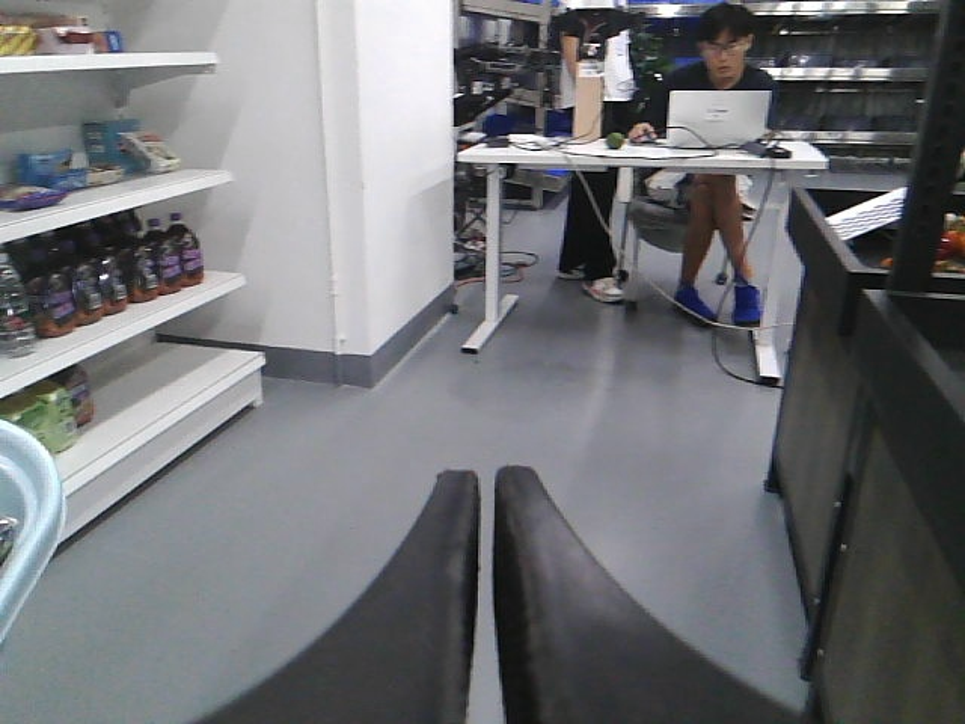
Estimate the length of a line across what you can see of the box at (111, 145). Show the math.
True span ≈ 12.2 cm
Edge pixels: (111, 121), (112, 165)
Span in the image = √((112 − 111)² + (165 − 121)²) = 44 px
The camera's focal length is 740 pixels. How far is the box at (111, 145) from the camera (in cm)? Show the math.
Depth = focal length × true span ÷ span in the image = 740 × 12.2 ÷ 44 = 205.2 cm
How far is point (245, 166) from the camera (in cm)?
235.9
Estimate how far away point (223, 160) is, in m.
2.369
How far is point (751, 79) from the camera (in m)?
2.917
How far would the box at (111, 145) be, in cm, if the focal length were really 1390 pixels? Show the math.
Depth = focal length × true span ÷ span in the image = 1390 × 12.2 ÷ 44 = 385.4 cm
